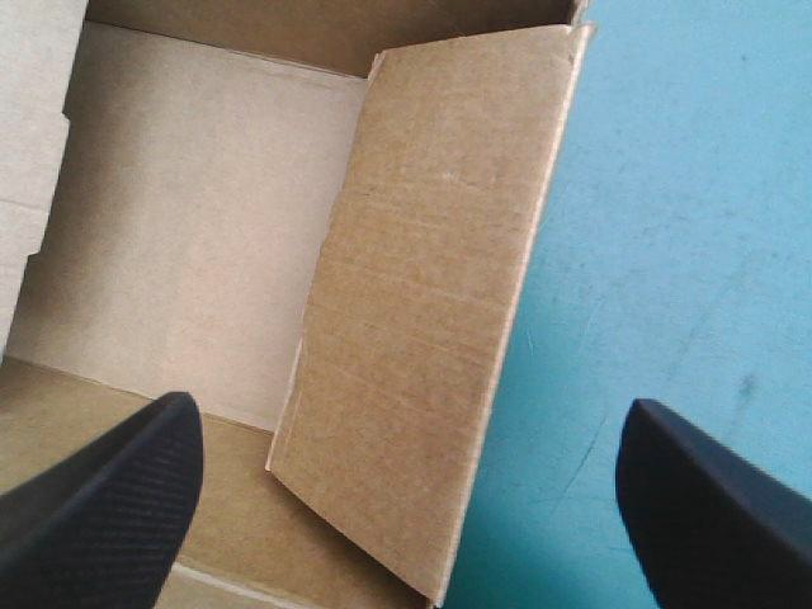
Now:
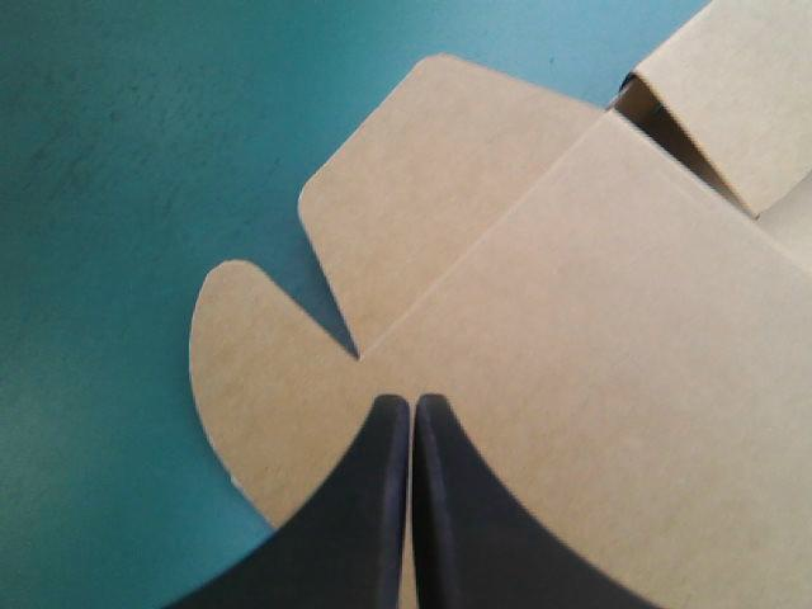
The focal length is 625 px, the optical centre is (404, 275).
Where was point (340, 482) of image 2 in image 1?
on the gripper
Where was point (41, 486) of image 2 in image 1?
out of view
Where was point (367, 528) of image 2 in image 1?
on the gripper
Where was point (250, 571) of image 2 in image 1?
on the gripper
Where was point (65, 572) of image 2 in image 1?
out of view
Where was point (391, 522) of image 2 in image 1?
on the gripper
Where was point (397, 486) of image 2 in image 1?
on the gripper
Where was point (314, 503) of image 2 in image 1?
on the gripper
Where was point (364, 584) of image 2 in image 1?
on the gripper
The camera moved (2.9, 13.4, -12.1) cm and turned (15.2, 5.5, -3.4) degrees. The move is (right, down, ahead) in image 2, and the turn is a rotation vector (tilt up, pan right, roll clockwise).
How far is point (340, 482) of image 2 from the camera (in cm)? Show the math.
Match in image 1: it moves with the camera, so can't triangulate
Depth by eye ≈ 8.6 cm
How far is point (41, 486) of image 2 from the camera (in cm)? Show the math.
Match in image 1: out of view, so can't triangulate
Depth by eye ≈ 35.5 cm
